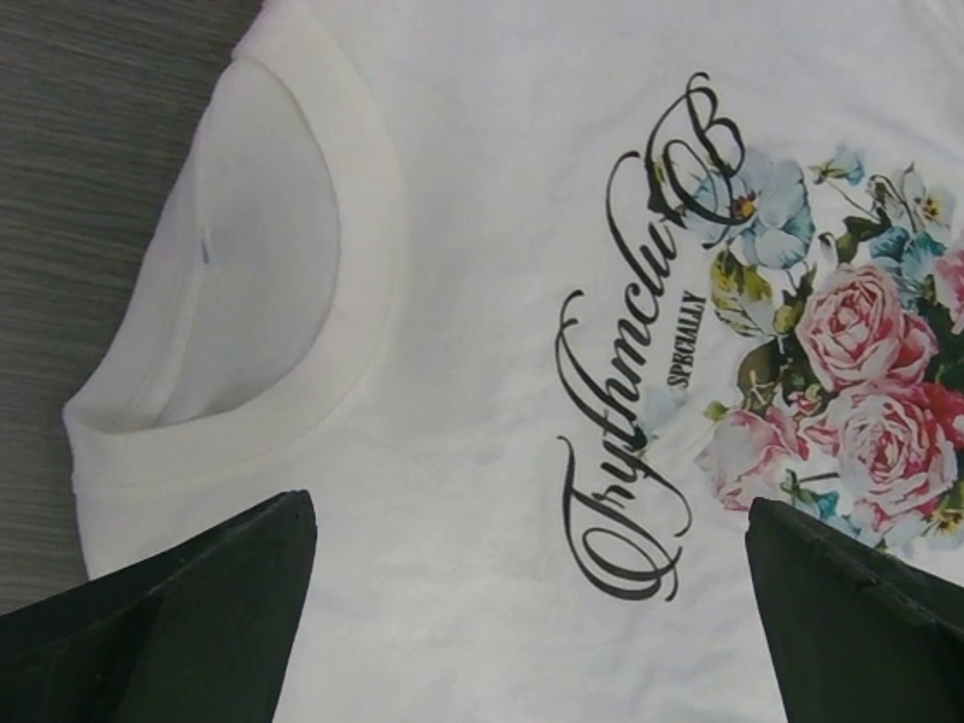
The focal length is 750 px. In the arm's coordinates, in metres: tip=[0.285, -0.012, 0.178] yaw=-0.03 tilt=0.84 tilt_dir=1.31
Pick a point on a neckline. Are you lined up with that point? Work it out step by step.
Neckline: at (178, 452)
Going straight down, the gripper lands at: (433, 438)
Gap right in the image ≈ -0.096 m
Gap up in the image ≈ -0.004 m
Image right, in the arm's axes = (cos(yaw), sin(yaw)) = (cos(-0.03), sin(-0.03)) = (1.000, -0.030)
Image up, in the arm's axes = (-sin(yaw), cos(yaw)) = (0.030, 1.000)
Move = gap right × image right + gap up × image up = -0.096 × (1.000, -0.030) + (-0.004) × (0.030, 1.000) = (-0.096, -0.001) m
Goal = tip + move = (0.285, -0.012) + (-0.096, -0.001) = (0.189, -0.013) m
Distance to move = √((-0.096)² + (-0.001)²) = 0.096 m
Lined up (within 0.02 m)? 0.096 ≥ 0.02, so no
